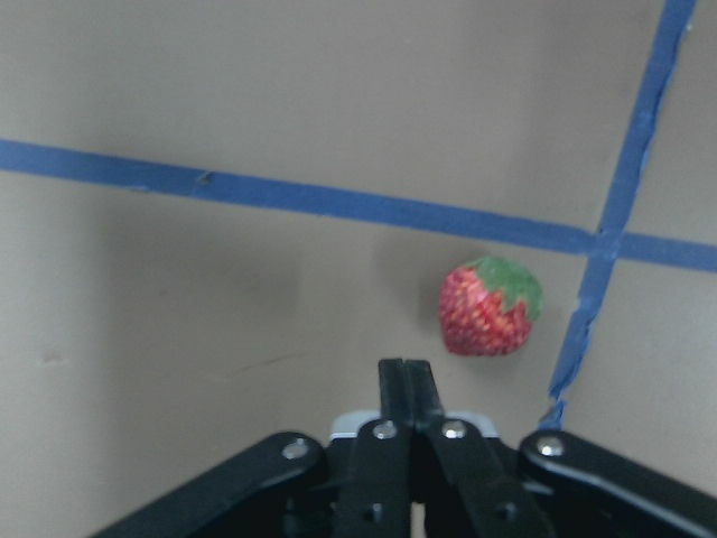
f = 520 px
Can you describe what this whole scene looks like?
A black robotic gripper reaches in from the bottom of the view over a plain, greyish-beige surface. Just beyond its closed fingertips sits a red strawberry with a green top, which looks like a toy or a fake one. Strips of blue tape cross the surface, meeting on the right side.
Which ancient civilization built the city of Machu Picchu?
Machu Picchu was built by the Inca in the 15th century.
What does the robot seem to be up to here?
Probably reaching for the strawberry
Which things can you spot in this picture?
I can see a strawberry, strips of blue tape, a beige surface and a black gripper.
Say the depth of the spot at pixel (415, 309). Reply in plain English.
From the viewpoint of this photo, the spot at pixel (415, 309) is 0.187 metres away.
